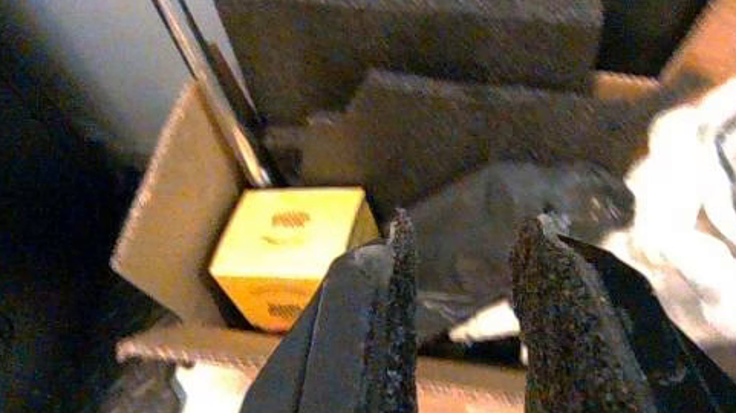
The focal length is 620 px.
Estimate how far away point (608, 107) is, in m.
0.379
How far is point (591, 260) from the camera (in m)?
0.084
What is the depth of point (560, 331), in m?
0.085
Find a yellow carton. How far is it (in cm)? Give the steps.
Location: (285, 234)
Endpoints: (231, 297), (336, 188)
Size in the image = sqrt((336 - 231)^2 + (297 - 188)^2) = 151 px
True size: about 10.6 cm
Depth = focal length * true size / size in the image = 620 * 10.6 / 151 = 43.5 cm
